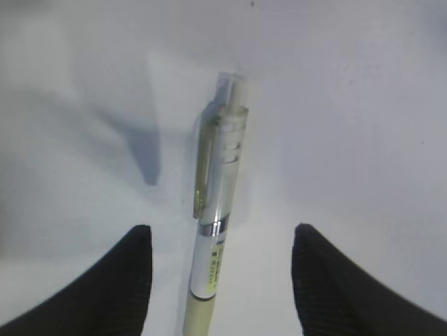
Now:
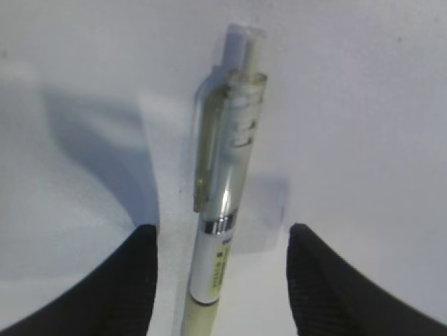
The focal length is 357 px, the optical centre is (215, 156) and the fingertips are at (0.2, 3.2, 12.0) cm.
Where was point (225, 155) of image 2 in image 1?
[217, 170]
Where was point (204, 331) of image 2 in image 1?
[204, 325]
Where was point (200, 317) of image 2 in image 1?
[199, 311]
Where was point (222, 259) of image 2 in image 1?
[217, 258]
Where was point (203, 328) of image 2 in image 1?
[202, 322]
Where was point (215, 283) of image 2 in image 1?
[211, 280]
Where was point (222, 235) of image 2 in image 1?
[216, 236]
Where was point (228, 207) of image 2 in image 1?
[220, 213]
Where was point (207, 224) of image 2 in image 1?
[204, 228]
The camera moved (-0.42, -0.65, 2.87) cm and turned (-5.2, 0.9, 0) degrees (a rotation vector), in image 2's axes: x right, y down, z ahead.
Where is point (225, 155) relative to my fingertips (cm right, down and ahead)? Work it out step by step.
In image 1: (217, 170)
Lens distortion: small
Corrected for the turn = (217, 170) rotated by (5.2, -0.9, 0) degrees = (211, 138)
Parallax in y = 138 - 155 = -17 px
Pixels from centre = 138 - 156 = -18 px
Depth = (focal length * move down - pixels from centre * move ahead) / parallax = (357 * (-0.65) - (-18) * 2.87) / (-17) = (-232.05 - (-51.66)) / (-17) = -180.39 / (-17) = 10.6 cm
Right of the camera = (x - centre x) * depth / focal length = (225 - 215) * 10.6 / 357 = 0.3 cm
Down from the camera = (y - centre y) * depth / focal length = (155 - 156) * 10.6 / 357 = 0.0 cm
From the fingertips = (right, down, depth) - fingertips = (0.3, 0.0, 10.6) - (0.2, 3.2, 12.0) = (0.1, -3.2, -1.4) cm
Between the fingers? no
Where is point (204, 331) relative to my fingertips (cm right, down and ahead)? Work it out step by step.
In image 1: (204, 325)
Lens distortion: small
Corrected for the turn = (204, 325) rotated by (5.2, -0.9, 0) degrees = (199, 287)
Parallax in y = 287 - 331 = -44 px
Pixels from centre = 287 - 156 = 131 px
Depth = (focal length * move down - pixels from centre * move ahead) / parallax = (357 * (-0.65) - 131 * 2.87) / (-44) = (-232.05 - 375.97) / (-44) = -608.02 / (-44) = 13.8 cm
Right of the camera = (x - centre x) * depth / focal length = (204 - 215) * 13.8 / 357 = -0.4 cm
Down from the camera = (y - centre y) * depth / focal length = (331 - 156) * 13.8 / 357 = 6.8 cm
From the fingertips = (right, down, depth) - fingertips = (-0.4, 6.8, 13.8) - (0.2, 3.2, 12.0) = (-0.6, 3.6, 1.8) cm
Between the fingers? no
